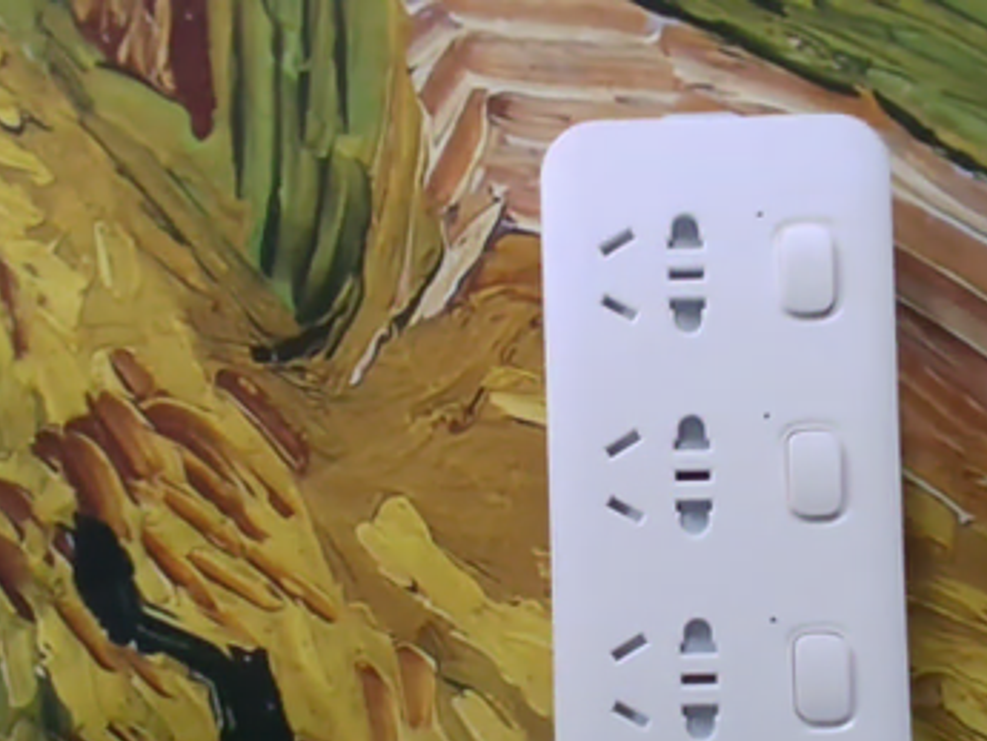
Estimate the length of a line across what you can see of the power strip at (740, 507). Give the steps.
Physical size ≈ 7.1 cm
Opposite edges: (554, 513), (900, 502)
Size in the image = sqrt((900 - 554)^2 + (513 - 502)^2) = 346 px
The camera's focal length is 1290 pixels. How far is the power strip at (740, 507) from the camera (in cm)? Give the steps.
Depth = focal length * physical size / size in the image = 1290 * 7.1 / 346 = 26.5 cm
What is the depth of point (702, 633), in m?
0.263
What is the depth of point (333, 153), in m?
0.294
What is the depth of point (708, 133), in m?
0.264
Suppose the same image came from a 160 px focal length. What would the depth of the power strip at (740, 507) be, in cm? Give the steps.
Depth = focal length * physical size / size in the image = 160 * 7.1 / 346 = 3.3 cm
